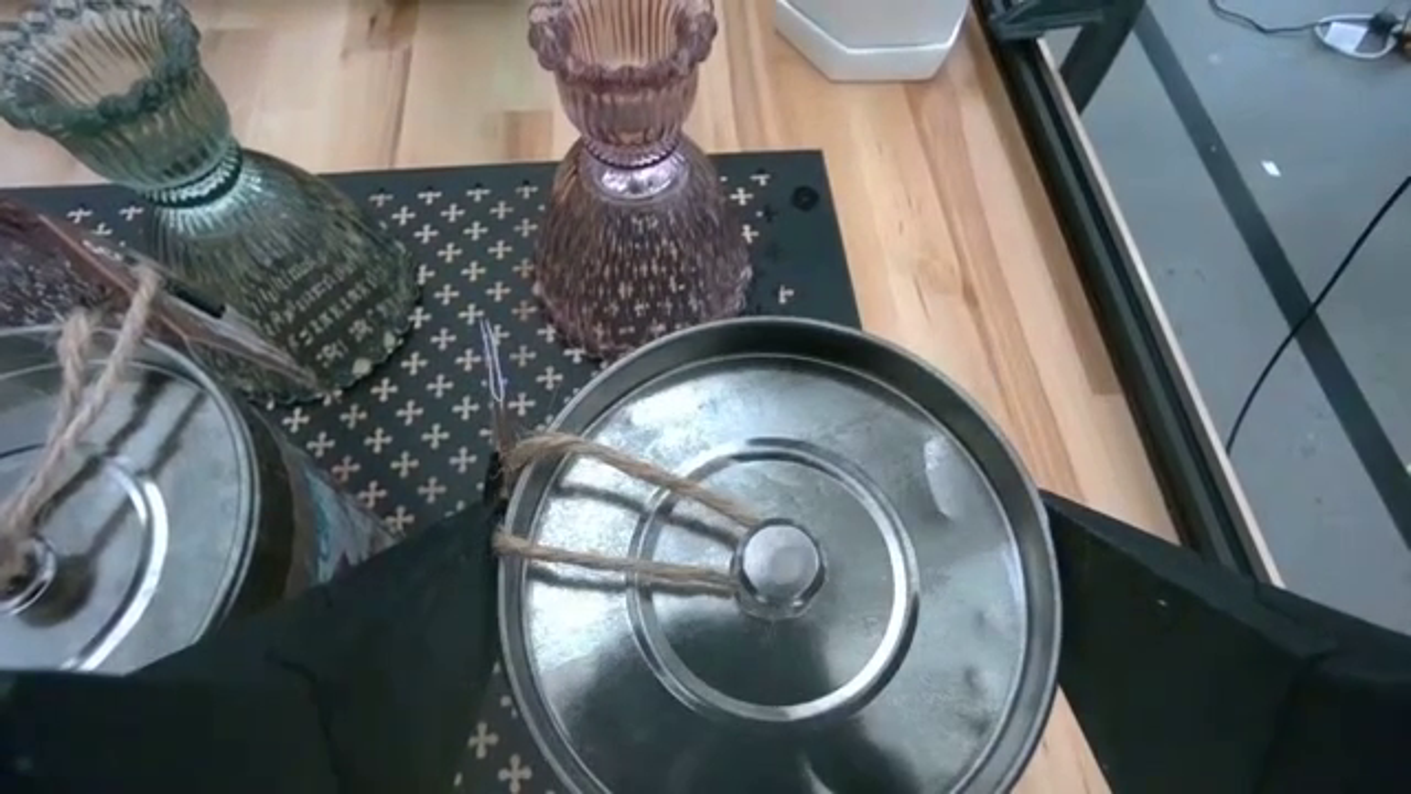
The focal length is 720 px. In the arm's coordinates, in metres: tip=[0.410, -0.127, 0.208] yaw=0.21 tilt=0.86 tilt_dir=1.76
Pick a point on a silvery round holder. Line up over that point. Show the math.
Silvery round holder: pixel (777, 561)
Going straight down, the gripper lands at: (765, 524)
Offset right in the picture ≈ 0.001 m
Offset up in the picture ≈ -0.006 m
Picture right, in the arm's axes = (cos(yaw), sin(yaw)) = (cos(0.21), sin(0.21)) = (0.978, 0.208)
Picture up, in the arm's axes = (-sin(yaw), cos(yaw)) = (-0.208, 0.978)
Move = offset right · picture right + offset up · picture up = 0.001 · (0.978, 0.208) + (-0.006) · (-0.208, 0.978) = (0.002, -0.006) m
Goal = tip + move = (0.410, -0.127) + (0.002, -0.006) = (0.412, -0.133) m
Length of the move = √(0.002² + (-0.006)²) = 0.006 m
Lined up before the move (within 0.02 m)? 0.006 < 0.02, so yes
